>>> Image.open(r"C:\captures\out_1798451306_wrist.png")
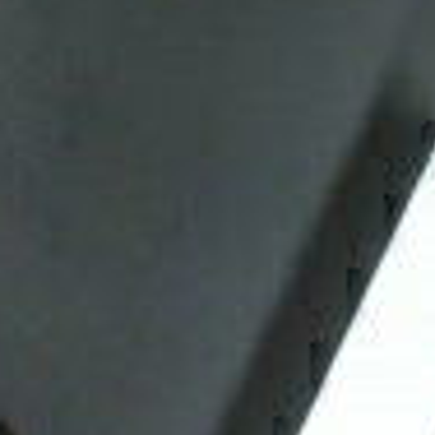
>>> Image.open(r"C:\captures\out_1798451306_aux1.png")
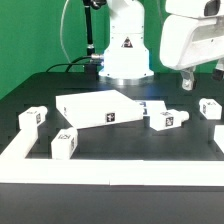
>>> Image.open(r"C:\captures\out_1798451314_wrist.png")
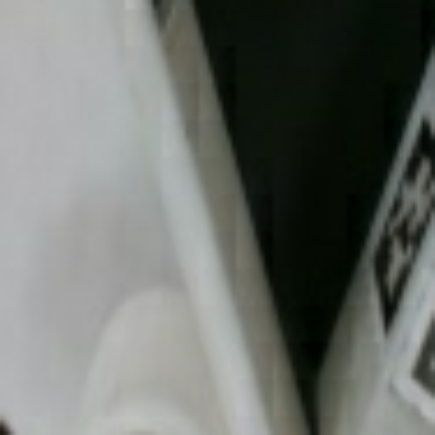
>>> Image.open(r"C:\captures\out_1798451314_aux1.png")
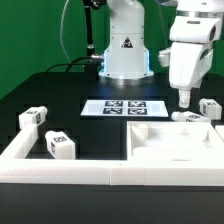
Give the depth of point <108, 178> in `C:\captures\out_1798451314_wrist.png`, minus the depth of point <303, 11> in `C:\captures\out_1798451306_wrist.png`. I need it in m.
-0.044
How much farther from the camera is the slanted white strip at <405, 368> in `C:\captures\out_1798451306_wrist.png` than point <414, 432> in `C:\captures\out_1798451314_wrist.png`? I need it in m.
0.079
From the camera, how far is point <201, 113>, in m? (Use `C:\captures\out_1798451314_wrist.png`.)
0.130
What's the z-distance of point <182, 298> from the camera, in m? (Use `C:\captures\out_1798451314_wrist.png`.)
0.150
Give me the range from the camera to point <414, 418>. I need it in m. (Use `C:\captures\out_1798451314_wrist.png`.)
0.125
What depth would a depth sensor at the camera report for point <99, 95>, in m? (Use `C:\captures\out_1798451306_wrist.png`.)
0.198
